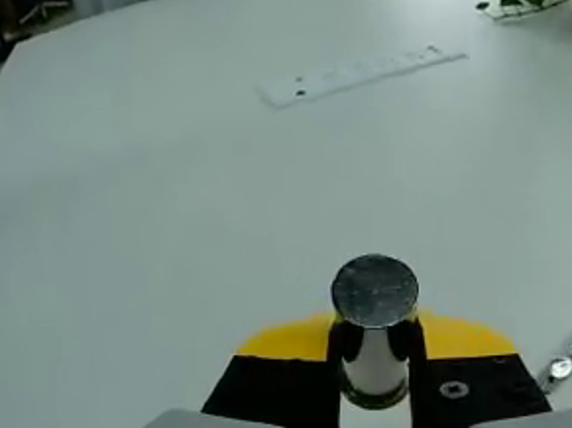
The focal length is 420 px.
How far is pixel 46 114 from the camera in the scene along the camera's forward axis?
50.9cm

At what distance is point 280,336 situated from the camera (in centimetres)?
10.0

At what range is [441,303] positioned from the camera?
26.6 centimetres

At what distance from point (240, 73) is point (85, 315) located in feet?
1.20

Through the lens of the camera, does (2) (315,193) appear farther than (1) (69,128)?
No

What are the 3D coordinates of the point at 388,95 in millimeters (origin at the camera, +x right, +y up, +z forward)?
(118, 137, 457)

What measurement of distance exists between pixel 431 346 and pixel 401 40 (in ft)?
1.89

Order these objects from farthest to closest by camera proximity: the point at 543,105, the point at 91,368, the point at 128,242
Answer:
the point at 543,105 → the point at 128,242 → the point at 91,368

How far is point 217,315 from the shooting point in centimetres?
28.3

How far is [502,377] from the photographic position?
7.2 cm

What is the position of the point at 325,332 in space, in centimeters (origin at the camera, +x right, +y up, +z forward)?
(0.9, -3.0, 10.2)

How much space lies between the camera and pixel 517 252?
0.28 metres

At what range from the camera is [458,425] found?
6.2cm

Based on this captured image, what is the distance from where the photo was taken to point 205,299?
0.962 ft

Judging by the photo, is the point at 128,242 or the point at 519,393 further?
the point at 128,242

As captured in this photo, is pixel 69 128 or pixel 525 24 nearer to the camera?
pixel 69 128

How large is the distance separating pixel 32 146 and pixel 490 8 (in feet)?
2.64

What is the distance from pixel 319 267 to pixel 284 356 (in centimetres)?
21.2

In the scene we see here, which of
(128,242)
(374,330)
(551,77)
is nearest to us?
(374,330)

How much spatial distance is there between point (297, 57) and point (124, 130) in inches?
10.09

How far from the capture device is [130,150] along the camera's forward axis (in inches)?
16.83

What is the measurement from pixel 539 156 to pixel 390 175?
0.16 metres

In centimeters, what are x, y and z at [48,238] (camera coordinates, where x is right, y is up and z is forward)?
(-22.5, -3.3, 34.6)
